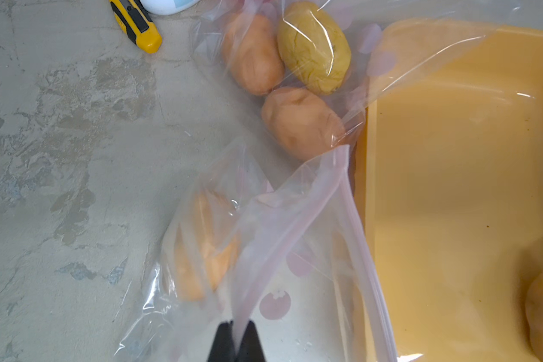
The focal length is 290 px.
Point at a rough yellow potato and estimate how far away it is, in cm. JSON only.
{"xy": [313, 47], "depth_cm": 26.5}
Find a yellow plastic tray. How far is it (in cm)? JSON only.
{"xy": [508, 180], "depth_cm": 32.2}
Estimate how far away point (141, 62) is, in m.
0.356
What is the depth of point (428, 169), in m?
0.324
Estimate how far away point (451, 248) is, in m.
0.304
